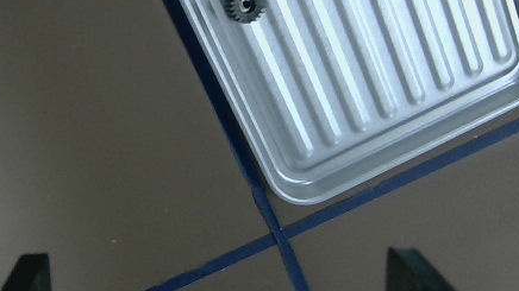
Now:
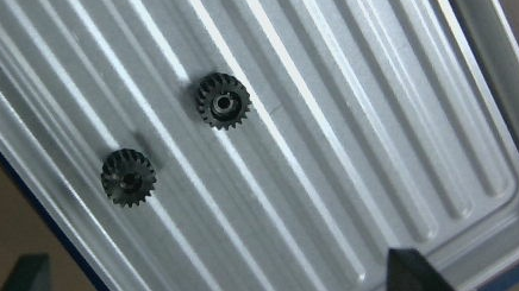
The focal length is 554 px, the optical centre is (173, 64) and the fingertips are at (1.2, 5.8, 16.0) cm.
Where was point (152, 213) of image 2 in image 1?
[253, 36]
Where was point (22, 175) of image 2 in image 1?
out of view
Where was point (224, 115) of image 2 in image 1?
out of view
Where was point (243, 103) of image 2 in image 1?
out of view
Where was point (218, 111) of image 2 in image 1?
out of view
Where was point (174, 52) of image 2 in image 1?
out of view
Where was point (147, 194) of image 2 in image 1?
[254, 19]
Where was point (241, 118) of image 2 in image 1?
out of view
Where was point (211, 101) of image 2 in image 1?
out of view
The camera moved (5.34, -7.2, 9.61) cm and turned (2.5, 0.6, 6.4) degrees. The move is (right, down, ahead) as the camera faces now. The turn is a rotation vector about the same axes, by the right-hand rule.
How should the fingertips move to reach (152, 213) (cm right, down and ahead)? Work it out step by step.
In image 1: (253, 36)
Lens distortion: small
With the camera's turn undone = (253, 36) rotated by (-2.5, -0.6, -6.4) degrees = (245, 52)
Disparity in y = 52 − 213 = -161 px
Pixels from centre = 52 − 64 = -12 px
Depth = (focal length × move down − pixels from centre × move ahead) ÷ disparity = (554 × (-7.2) − (-12) × 9.61) ÷ (-161) = (-3988.8 − (-115.32)) ÷ (-161) = -3873.48 ÷ (-161) = 24.1 cm
Right of the camera = (x − centre x) × depth ÷ focal length = (152 − 173) × 24.1 ÷ 554 = -0.9 cm
Down from the camera = (y − centre y) × depth ÷ focal length = (213 − 64) × 24.1 ÷ 554 = 6.5 cm
Offset = (right, down, depth) − fingertips = (-0.9, 6.5, 24.1) − (1.2, 5.8, 16.0) = (-2.1, 0.7, 8.1) cm
Between the fingers? no
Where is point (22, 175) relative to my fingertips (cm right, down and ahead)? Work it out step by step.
In image 1: out of view, so can't triangulate
Estimated depth ≈ 22.2 cm
Right of the camera = (x − centre x) × depth ÷ focal length = (22 − 173) × 22.2 ÷ 554 = -6.1 cm
Down from the camera = (y − centre y) × depth ÷ focal length = (175 − 64) × 22.2 ÷ 554 = 4.4 cm
Offset = (right, down, depth) − fingertips = (-6.1, 4.4, 22.2) − (1.2, 5.8, 16.0) = (-7.3, -1.4, 6.2) cm
Between the fingers? no
